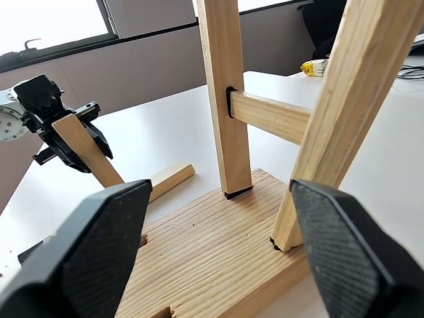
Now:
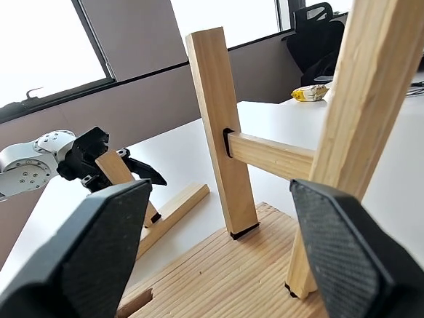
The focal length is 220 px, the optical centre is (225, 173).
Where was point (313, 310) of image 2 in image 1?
[293, 261]
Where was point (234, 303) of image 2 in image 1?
[222, 251]
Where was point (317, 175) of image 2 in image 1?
[312, 130]
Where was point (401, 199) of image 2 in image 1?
[392, 176]
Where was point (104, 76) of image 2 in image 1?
[106, 32]
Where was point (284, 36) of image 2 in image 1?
[301, 4]
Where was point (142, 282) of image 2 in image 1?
hidden
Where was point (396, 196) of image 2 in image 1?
[388, 173]
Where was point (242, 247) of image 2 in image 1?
[234, 205]
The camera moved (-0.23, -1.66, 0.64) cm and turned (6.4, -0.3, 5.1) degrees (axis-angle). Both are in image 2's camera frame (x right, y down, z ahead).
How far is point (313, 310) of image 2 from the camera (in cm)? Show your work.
In image 1: (293, 261)
Lens distortion: small
With the camera's turn undone = (293, 261) rotated by (-6.4, 0.3, -5.1) degrees = (307, 284)
Parallax in y = 284 - 310 = -26 px
Pixels from centre = 284 - 173 = 111 px
Depth = (focal length * move down - pixels from centre * move ahead) / parallax = (220 * (-1.66) - 111 * 0.64) / (-26) = (-365.2 - 71.04) / (-26) = -436.24 / (-26) = 16.8 cm
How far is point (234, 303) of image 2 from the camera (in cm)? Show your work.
In image 1: (222, 251)
Lens distortion: small
With the camera's turn undone = (222, 251) rotated by (-6.4, 0.3, -5.1) degrees = (231, 280)
Parallax in y = 280 - 303 = -23 px
Pixels from centre = 280 - 173 = 107 px
Depth = (focal length * move down - pixels from centre * move ahead) / parallax = (220 * (-1.66) - 107 * 0.64) / (-23) = (-365.2 - 68.48) / (-23) = -433.68 / (-23) = 18.9 cm
